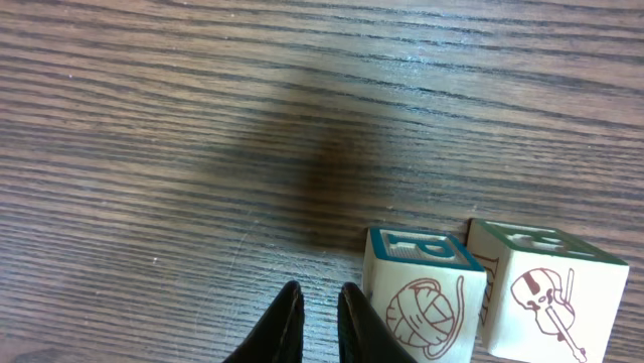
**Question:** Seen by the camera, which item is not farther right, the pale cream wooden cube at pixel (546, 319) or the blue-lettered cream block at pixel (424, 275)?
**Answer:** the blue-lettered cream block

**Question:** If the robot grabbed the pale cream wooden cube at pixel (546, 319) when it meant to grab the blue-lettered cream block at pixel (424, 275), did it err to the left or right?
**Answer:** right

